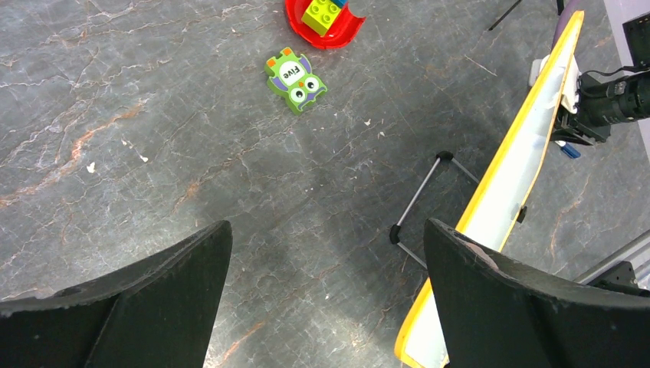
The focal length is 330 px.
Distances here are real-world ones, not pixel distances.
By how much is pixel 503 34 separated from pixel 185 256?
615mm

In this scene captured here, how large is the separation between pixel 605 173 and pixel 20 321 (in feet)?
2.614

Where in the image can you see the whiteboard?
(506, 192)

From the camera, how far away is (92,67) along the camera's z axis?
331 mm

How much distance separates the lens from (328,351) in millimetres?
397

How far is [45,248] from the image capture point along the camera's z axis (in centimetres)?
30.7

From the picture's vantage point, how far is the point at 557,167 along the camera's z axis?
56.6cm

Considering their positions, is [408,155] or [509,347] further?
[408,155]

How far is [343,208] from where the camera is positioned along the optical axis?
418 mm

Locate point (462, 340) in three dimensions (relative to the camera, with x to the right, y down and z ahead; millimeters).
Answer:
(42, 49, 104)

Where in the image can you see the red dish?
(338, 34)

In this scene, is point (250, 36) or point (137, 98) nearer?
point (137, 98)

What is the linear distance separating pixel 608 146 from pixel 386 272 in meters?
0.528

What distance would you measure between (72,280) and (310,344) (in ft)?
0.837

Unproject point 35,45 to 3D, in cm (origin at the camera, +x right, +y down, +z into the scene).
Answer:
(-28.3, -13.4, 31.6)

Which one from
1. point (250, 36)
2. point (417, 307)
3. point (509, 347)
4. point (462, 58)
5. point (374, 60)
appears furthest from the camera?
point (462, 58)

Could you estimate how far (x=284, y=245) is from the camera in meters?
0.387

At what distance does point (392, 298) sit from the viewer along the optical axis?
0.433 m

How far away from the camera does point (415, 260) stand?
449mm
